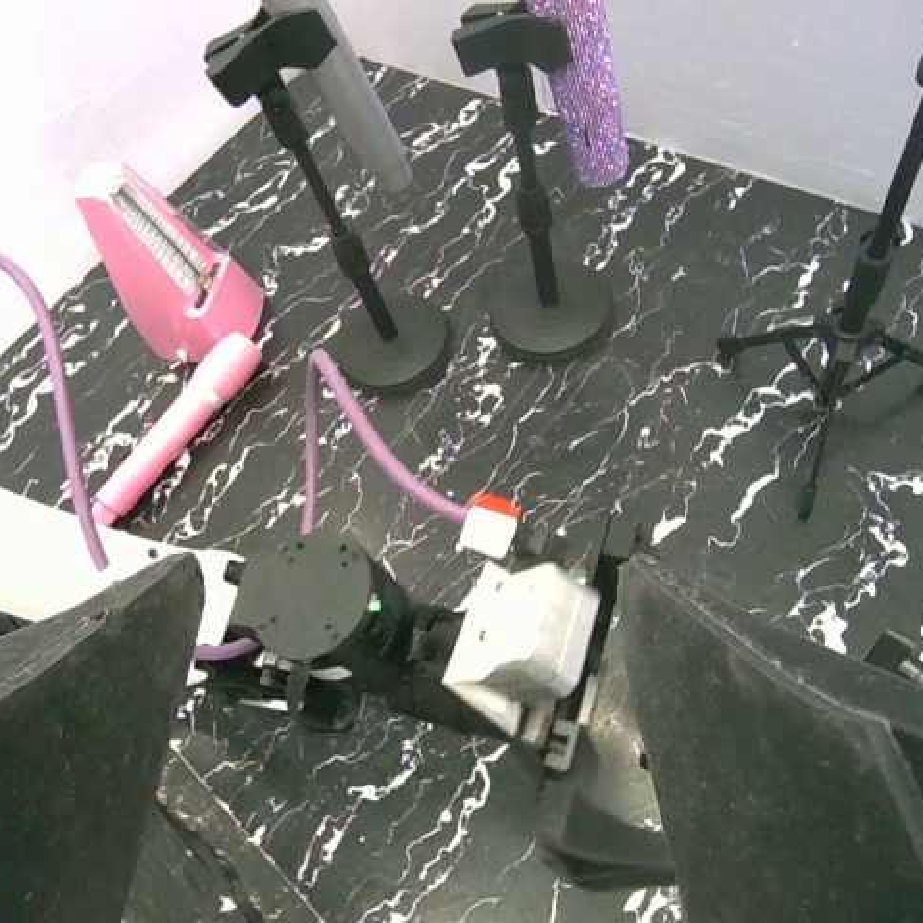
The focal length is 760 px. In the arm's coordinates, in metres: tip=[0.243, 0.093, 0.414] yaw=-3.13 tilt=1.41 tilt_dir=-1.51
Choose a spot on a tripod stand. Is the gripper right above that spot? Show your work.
Tripod stand: at (847, 331)
Where the gripper would land: (529, 747)
Offset right in the picture ≈ 0.209 m
Offset up in the picture ≈ 0.265 m
Picture right, in the arm's axes = (cos(yaw), sin(yaw)) = (cos(-3.13), sin(-3.13)) = (-1.000, -0.012)
Picture up, in the arm's axes = (-sin(yaw), cos(yaw)) = (0.012, -1.000)
Move = offset right · picture right + offset up · picture up = 0.209 · (-1.000, -0.012) + 0.265 · (0.012, -1.000) = (-0.206, -0.268) m
Target = tip + move = (0.243, 0.093) + (-0.206, -0.268) = (0.037, -0.175) m
Distance to move = √((-0.206)² + (-0.268)²) = 0.338 m
Lined up (within 0.02 m)? 0.338 ≥ 0.02, so no
